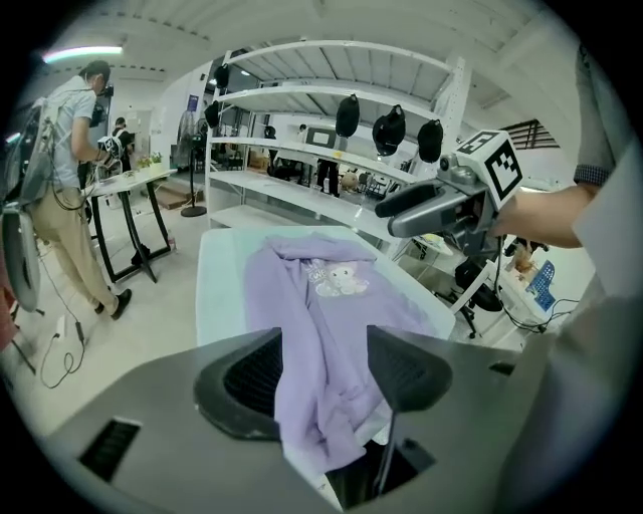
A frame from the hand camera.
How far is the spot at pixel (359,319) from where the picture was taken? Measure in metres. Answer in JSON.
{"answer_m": 0.288}

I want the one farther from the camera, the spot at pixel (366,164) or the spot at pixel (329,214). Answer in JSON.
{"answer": "spot at pixel (329,214)"}

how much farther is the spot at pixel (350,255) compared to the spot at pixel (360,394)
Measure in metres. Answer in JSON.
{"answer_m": 0.291}

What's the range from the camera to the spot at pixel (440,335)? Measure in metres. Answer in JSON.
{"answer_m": 0.298}

